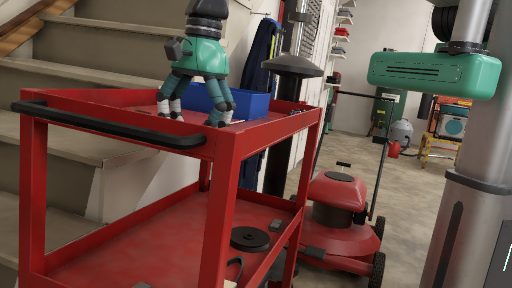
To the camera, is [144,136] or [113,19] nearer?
[144,136]

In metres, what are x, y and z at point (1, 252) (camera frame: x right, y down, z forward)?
(-0.599, 0.256, 0.848)

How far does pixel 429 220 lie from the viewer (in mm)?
2694

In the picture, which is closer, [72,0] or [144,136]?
[144,136]

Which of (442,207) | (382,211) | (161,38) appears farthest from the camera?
(382,211)

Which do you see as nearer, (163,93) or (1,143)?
(163,93)

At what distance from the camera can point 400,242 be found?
2.227m

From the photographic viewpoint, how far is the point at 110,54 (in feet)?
4.954

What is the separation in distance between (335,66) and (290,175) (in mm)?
4170

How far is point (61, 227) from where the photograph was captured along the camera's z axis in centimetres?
100.1

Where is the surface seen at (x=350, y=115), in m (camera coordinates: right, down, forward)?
(1.830, -0.552, 6.970)

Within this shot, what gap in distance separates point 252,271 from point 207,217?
1.301 feet

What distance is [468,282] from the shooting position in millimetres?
712

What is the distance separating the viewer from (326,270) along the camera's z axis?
177.3cm

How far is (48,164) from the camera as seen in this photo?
1.095 meters

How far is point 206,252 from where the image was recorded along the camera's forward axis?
53.8 centimetres

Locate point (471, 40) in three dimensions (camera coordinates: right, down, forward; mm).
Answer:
(388, -186, 648)

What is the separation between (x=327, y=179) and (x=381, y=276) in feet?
1.637

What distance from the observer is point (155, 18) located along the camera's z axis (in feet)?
5.485

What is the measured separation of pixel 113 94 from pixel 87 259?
380 mm

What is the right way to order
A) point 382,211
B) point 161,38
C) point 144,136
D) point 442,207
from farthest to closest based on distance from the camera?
point 382,211, point 161,38, point 442,207, point 144,136

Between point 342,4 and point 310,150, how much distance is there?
354.5 centimetres

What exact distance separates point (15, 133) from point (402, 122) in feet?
18.005
